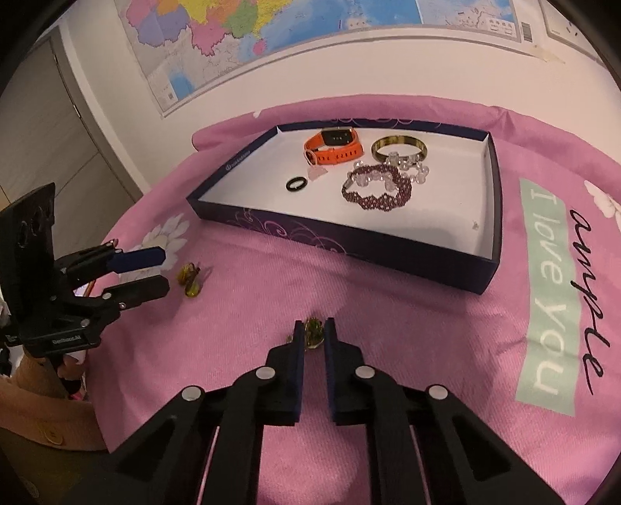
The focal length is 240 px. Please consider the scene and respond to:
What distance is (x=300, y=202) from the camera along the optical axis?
0.712 ft

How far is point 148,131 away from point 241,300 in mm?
987

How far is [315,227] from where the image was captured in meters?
0.154

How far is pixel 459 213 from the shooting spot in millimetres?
156

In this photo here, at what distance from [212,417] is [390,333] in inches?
3.82

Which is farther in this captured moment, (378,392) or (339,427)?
(339,427)

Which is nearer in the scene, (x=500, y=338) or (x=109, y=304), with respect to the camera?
(x=500, y=338)

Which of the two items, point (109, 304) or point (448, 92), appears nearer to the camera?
point (109, 304)

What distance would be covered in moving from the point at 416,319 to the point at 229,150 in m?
0.424

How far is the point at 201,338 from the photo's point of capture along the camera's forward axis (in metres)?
0.156

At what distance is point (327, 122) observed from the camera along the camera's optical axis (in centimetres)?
27.3

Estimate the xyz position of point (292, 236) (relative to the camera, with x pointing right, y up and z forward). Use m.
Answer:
(-0.015, 0.025, 0.181)

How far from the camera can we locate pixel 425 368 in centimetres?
10.4

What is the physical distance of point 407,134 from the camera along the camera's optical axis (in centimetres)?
22.7

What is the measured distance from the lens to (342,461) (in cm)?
8.7

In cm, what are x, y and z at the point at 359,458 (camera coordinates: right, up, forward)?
(2.3, -9.0, 8.5)

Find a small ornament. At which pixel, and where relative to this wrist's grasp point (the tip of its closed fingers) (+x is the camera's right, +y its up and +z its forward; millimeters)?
(313, 330), offset (0, 1, 6)

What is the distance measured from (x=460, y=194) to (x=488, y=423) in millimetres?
172
